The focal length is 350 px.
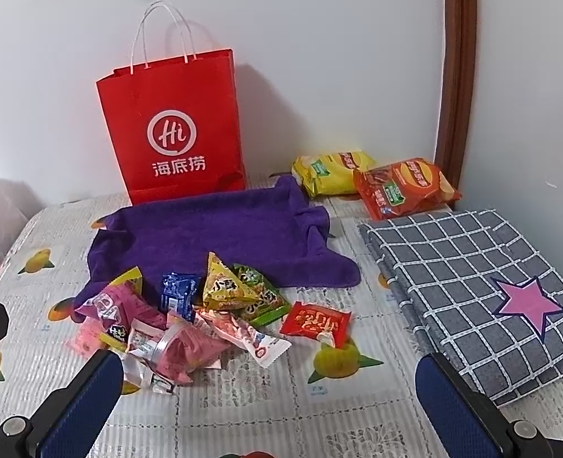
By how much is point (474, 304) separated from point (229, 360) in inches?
12.03

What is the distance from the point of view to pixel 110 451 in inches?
10.29

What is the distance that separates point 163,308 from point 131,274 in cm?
6.0

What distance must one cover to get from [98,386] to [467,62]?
0.80 metres

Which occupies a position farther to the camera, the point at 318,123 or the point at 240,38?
the point at 318,123

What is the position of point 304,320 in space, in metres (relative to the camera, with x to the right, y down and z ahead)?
(0.027, 0.105, 0.386)

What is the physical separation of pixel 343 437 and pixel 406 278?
21.3 cm

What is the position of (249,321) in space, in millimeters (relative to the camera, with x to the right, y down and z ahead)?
(-38, 109, 396)

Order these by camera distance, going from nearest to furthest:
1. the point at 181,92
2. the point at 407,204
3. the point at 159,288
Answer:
1. the point at 159,288
2. the point at 181,92
3. the point at 407,204

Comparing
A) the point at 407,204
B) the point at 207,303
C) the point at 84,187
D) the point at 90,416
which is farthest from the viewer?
the point at 84,187

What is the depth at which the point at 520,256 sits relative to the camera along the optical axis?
0.44 m

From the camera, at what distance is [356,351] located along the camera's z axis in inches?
14.41

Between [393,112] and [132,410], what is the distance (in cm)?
72.8

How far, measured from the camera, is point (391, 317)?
0.40 metres

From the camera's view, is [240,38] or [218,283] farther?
[240,38]

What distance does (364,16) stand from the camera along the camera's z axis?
580 mm

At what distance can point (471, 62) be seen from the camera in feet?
1.95

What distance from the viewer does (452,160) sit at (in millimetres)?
736

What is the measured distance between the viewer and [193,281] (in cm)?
41.5

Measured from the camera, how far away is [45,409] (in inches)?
2.55

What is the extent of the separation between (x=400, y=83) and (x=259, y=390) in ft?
2.15

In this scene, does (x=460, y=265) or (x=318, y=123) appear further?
(x=318, y=123)

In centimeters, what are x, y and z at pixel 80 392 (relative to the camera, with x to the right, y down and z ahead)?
(-5.6, 4.5, 7.6)
